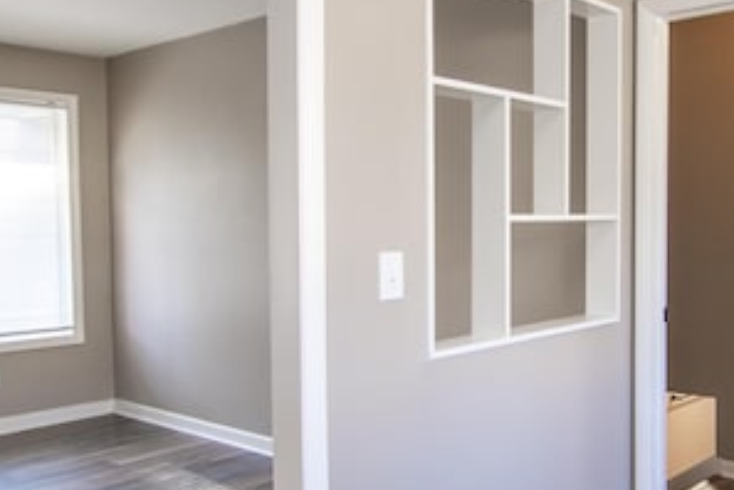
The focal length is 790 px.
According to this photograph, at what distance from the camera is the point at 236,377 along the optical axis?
16.6ft

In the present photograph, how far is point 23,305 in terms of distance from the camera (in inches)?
232

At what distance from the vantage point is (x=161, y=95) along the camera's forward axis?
5.61 m

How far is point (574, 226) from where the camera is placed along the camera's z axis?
11.4ft

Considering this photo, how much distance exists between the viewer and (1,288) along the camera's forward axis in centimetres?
580

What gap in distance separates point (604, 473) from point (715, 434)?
4.57ft

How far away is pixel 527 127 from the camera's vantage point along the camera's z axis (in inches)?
142

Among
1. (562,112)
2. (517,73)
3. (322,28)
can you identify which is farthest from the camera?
(517,73)

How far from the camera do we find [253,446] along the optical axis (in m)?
4.97

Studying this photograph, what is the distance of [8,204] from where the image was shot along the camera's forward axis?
5.82m

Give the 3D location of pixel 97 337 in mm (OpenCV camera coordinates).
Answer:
(-1831, 659, 6086)

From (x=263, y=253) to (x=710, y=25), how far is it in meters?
2.81

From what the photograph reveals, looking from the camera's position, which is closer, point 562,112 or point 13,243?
point 562,112

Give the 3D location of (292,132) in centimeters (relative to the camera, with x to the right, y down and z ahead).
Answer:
(-16, -27, 197)

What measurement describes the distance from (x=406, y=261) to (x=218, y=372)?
10.6ft

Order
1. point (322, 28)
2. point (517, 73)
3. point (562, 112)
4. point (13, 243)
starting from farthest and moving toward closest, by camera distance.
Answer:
point (13, 243), point (517, 73), point (562, 112), point (322, 28)

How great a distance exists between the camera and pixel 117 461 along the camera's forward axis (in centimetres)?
488

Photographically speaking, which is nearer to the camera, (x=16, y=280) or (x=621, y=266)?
(x=621, y=266)

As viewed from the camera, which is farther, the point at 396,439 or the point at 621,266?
the point at 621,266

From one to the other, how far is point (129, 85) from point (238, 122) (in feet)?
4.14

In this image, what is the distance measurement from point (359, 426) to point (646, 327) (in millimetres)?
1430

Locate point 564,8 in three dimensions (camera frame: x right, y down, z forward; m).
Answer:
(0.69, -0.83, 2.67)

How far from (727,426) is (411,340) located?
2.44m
